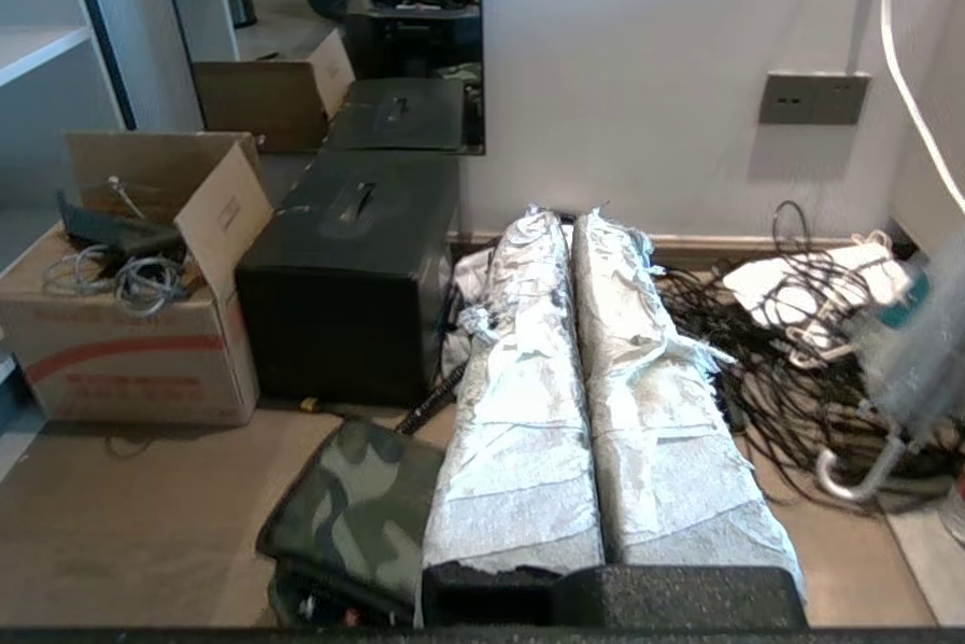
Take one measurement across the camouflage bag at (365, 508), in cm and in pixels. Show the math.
True size: about 18.6 cm
Edge pixels: (328, 594), (398, 433)
Size in pixels = sqrt((398 - 328)^2 + (594 - 433)^2) = 176 px
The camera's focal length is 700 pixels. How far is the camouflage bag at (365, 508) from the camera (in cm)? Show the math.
Depth = focal length * true size / size in pixels = 700 * 18.6 / 176 = 74.0 cm
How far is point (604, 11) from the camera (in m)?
1.113
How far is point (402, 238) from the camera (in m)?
0.997
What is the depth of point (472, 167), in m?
1.274
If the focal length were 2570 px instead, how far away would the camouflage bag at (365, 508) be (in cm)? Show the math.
Depth = focal length * true size / size in pixels = 2570 * 18.6 / 176 = 271.6 cm
